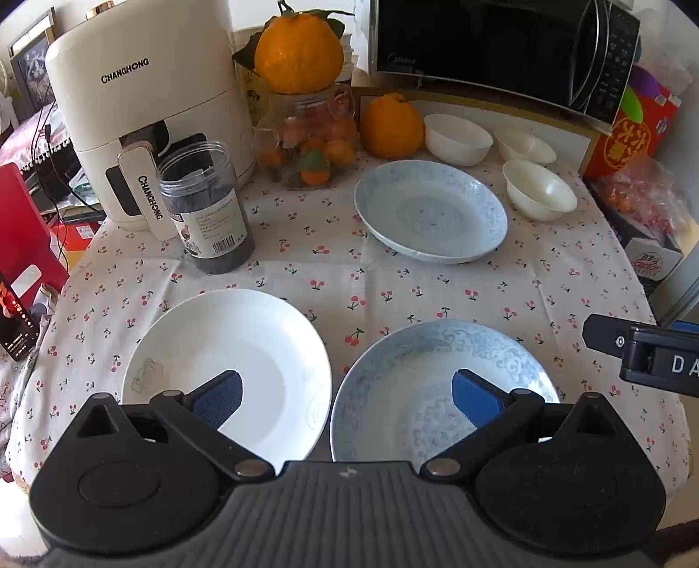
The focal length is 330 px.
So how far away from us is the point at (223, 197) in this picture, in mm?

258 mm

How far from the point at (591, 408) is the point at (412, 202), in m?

0.338 m

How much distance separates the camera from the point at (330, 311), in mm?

289 mm

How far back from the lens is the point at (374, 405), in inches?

9.0 in

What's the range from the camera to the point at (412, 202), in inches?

14.8 in

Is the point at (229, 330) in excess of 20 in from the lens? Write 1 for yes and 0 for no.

0

